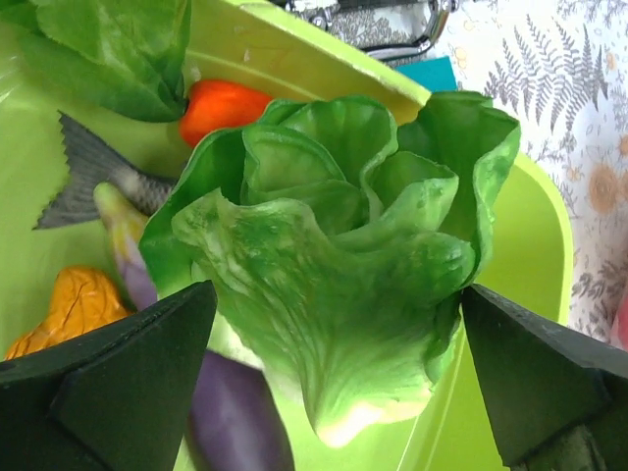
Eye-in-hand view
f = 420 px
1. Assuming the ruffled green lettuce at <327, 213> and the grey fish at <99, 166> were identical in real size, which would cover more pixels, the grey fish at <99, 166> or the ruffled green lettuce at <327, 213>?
The ruffled green lettuce
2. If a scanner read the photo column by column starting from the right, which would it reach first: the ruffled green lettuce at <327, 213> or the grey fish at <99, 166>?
The ruffled green lettuce
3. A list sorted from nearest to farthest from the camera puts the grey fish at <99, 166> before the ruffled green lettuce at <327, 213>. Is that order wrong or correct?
Wrong
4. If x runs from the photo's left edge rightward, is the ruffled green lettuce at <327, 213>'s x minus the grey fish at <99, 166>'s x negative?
No
